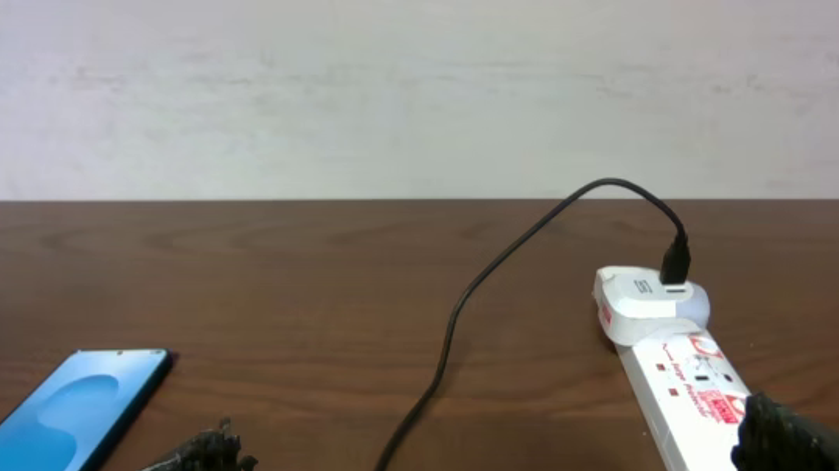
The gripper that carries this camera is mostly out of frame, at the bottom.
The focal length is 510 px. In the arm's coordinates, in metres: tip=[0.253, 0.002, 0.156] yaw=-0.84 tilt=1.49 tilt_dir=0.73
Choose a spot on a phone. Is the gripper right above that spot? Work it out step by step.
Phone: at (41, 456)
Going straight down, the gripper lands: below the image
Error right in the image ≈ -0.241 m
Error up in the image ≈ 0.131 m
Image right, in the arm's axes = (cos(yaw), sin(yaw)) = (cos(-0.84), sin(-0.84)) = (0.667, -0.745)
Image up, in the arm's axes = (-sin(yaw), cos(yaw)) = (0.745, 0.667)
Move = error right * image right + error up * image up = -0.241 * (0.667, -0.745) + 0.131 * (0.745, 0.667) = (-0.063, 0.267) m
Goal = tip + move = (0.253, 0.002) + (-0.063, 0.267) = (0.190, 0.269) m
Length of the move = sqrt((-0.063)^2 + 0.267^2) = 0.274 m
Lined up (within 0.02 m)? 0.274 >= 0.02, so no
